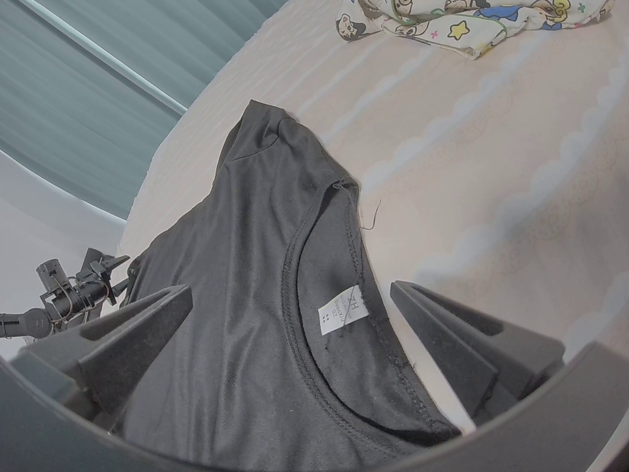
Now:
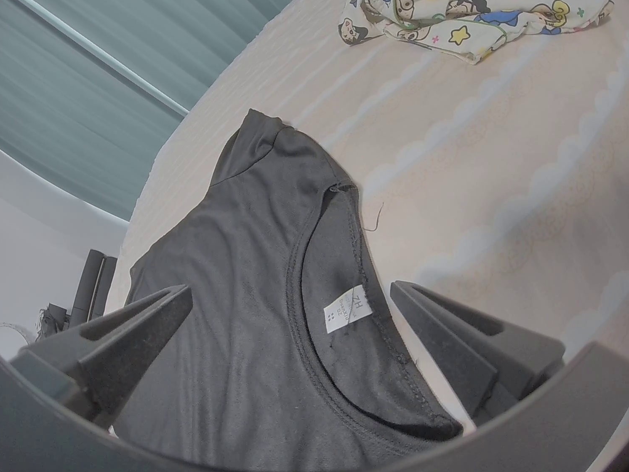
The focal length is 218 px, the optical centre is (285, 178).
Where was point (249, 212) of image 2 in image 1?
[245, 210]
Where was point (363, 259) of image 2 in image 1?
[360, 259]
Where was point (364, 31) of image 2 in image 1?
[362, 27]
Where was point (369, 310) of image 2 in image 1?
[365, 312]
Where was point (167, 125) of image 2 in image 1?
[165, 124]
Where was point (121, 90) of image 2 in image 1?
[119, 89]
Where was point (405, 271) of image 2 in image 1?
[402, 271]
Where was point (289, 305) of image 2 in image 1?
[283, 305]
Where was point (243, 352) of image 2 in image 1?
[238, 352]
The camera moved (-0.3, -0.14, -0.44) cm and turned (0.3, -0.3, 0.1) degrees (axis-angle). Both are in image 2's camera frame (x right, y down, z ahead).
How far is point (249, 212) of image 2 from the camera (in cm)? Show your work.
In image 1: (245, 210)
Lens distortion: small
Without the rotation = (245, 210) rotated by (-0.3, 0.3, -0.1) degrees = (246, 211)
Disparity in x = 246 - 249 = -3 px, too small to triangulate
Depth by eye: about 24.7 cm
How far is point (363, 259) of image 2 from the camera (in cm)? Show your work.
In image 1: (360, 259)
Lens distortion: small
Without the rotation = (360, 259) rotated by (-0.3, 0.3, -0.1) degrees = (362, 260)
Disparity in x = 362 - 363 = -1 px, too small to triangulate
Depth by eye: about 13.6 cm
